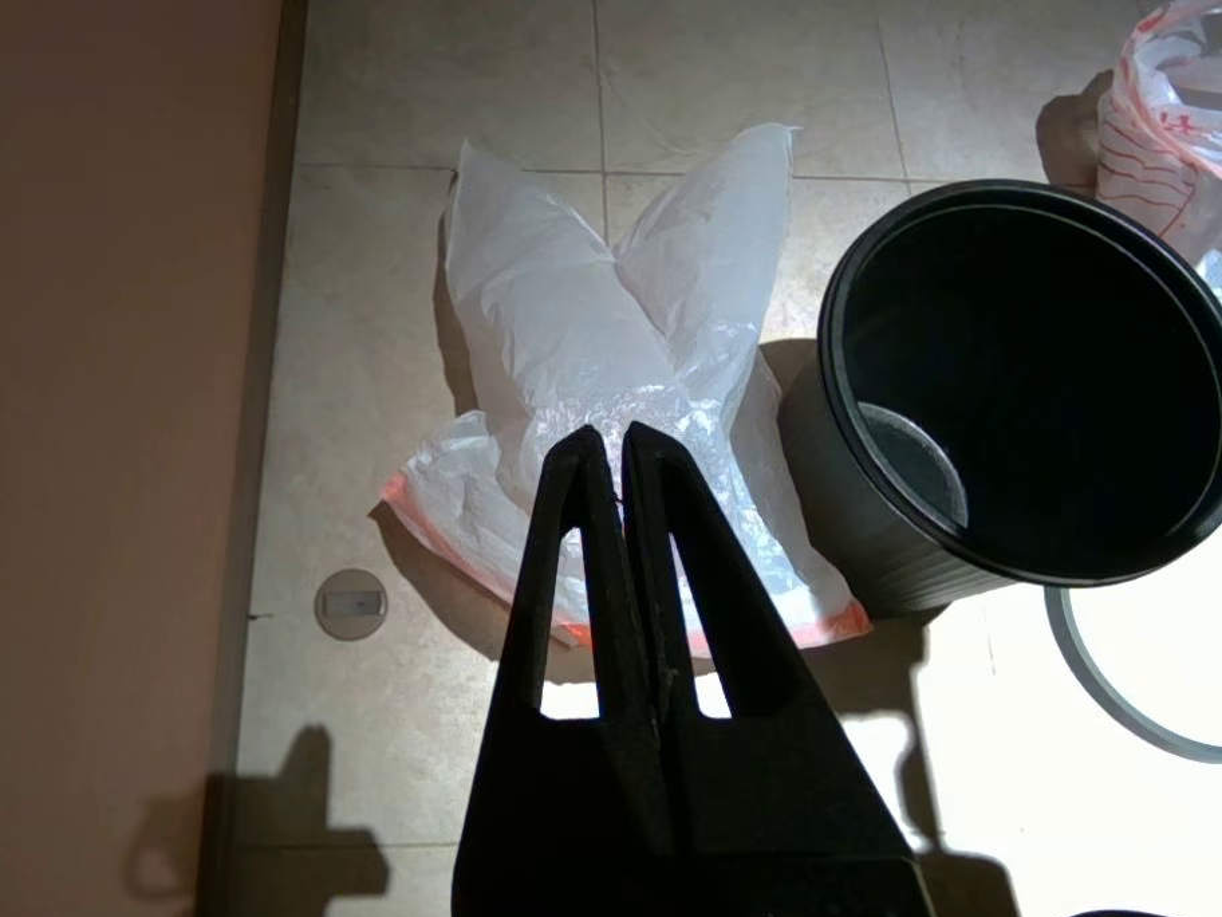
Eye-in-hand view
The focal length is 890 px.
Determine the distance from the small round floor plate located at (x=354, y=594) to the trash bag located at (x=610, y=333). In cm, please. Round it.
33 cm
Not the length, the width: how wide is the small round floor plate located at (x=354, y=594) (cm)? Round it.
6 cm
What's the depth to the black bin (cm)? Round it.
70 cm
